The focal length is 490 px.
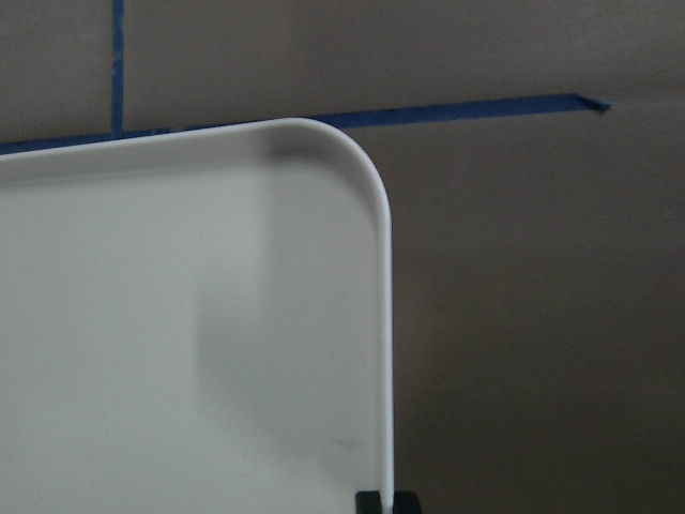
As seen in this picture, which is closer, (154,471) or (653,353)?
(154,471)

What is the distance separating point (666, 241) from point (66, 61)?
0.410m

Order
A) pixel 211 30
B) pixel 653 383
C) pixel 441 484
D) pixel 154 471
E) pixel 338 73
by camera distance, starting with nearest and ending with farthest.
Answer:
pixel 154 471 → pixel 653 383 → pixel 441 484 → pixel 338 73 → pixel 211 30

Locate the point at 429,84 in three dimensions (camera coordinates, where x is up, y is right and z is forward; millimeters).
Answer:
(99, 50, 286)

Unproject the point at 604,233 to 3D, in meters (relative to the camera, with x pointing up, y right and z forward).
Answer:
(0.011, 0.135, 0.257)

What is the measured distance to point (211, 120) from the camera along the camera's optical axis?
327mm

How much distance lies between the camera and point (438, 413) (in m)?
0.279

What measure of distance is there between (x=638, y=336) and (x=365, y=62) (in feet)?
0.701

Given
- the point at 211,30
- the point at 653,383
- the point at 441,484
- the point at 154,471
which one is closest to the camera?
the point at 154,471

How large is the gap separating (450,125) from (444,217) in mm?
53

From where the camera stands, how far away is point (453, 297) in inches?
10.97

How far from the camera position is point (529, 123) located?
269 millimetres

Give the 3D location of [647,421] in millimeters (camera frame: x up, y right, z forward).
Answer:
(-84, 153, 249)

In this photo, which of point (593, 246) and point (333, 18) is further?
point (333, 18)

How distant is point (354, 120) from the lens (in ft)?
0.979

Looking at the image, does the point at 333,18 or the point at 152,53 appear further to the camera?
the point at 152,53

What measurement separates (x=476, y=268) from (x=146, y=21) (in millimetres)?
282

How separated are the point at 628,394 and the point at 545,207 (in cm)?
10.5

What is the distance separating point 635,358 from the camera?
251mm

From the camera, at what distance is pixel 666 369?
0.247 meters

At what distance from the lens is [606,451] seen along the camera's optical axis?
0.835ft

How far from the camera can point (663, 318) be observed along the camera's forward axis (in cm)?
24.8

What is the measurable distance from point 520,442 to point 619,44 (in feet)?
0.711
